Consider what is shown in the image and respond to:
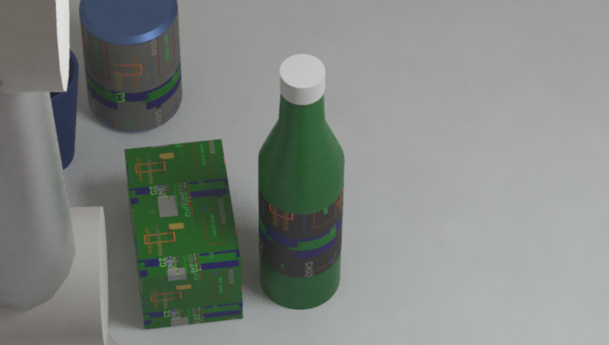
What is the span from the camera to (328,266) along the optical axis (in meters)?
1.605

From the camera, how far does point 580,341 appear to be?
161.9 cm

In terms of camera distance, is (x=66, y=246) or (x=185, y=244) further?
(x=185, y=244)

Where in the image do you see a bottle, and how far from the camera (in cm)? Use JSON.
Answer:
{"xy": [300, 193], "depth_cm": 152.6}

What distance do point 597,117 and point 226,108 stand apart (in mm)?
291

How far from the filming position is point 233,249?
1588 mm

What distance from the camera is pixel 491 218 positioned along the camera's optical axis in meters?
1.688

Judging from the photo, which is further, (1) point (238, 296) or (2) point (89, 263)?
(1) point (238, 296)

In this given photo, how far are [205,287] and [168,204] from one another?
0.068 m

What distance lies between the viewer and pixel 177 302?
5.250 ft

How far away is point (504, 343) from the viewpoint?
63.69 inches

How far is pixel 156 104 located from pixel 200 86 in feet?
0.206

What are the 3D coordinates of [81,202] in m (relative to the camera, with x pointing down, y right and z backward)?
(0.023, -0.169, -1.694)

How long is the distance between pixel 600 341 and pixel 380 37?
0.332 m

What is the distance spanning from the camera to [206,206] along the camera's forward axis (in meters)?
1.611

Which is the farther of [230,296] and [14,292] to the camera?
[230,296]

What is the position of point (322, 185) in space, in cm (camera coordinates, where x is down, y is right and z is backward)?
(0.9, 1.3, -152.7)

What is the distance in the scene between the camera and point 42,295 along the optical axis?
4.602ft
